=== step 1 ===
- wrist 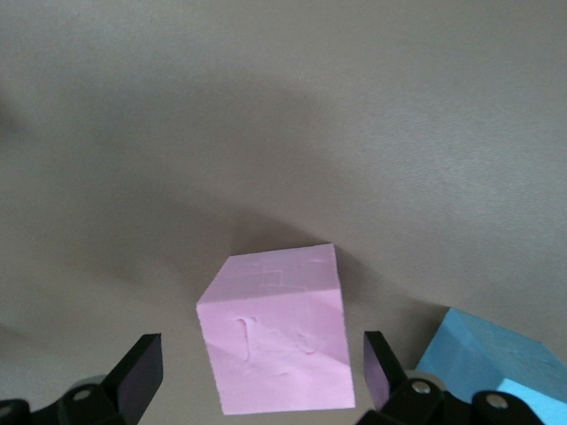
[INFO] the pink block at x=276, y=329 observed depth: 14 centimetres
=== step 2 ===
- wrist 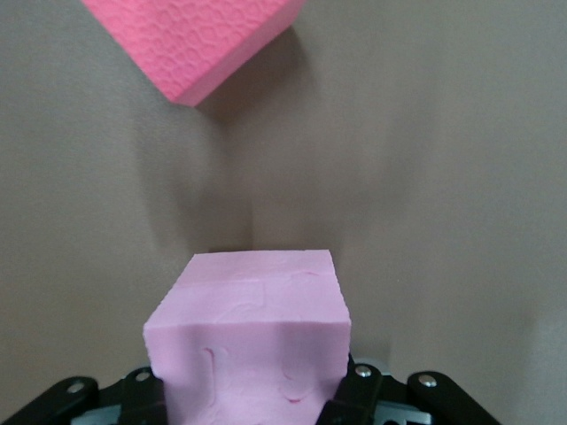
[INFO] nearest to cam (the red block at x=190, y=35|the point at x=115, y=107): The red block at x=190, y=35
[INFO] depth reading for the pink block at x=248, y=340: 10 centimetres
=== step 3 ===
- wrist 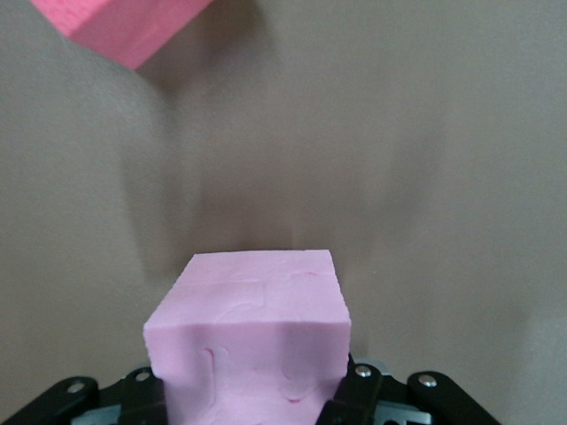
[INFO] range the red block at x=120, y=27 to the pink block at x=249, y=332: 10 centimetres
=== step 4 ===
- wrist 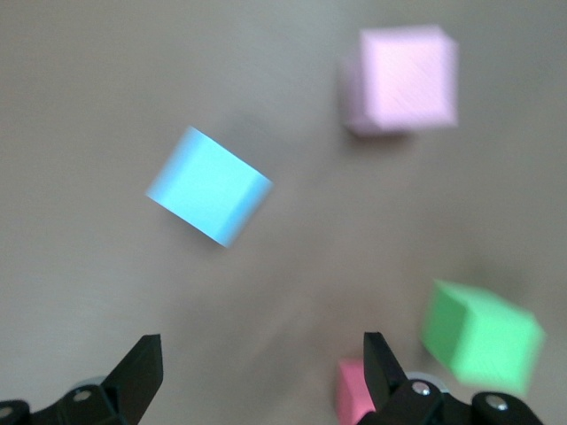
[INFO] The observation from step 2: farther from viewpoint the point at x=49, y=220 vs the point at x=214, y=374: The point at x=49, y=220
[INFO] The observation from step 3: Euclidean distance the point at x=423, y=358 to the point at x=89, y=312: 18 centimetres
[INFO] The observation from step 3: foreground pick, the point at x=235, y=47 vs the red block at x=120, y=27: The red block at x=120, y=27
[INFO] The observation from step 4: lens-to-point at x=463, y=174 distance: 32 centimetres
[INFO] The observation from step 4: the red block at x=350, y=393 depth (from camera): 31 centimetres
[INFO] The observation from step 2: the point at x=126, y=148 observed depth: 16 centimetres
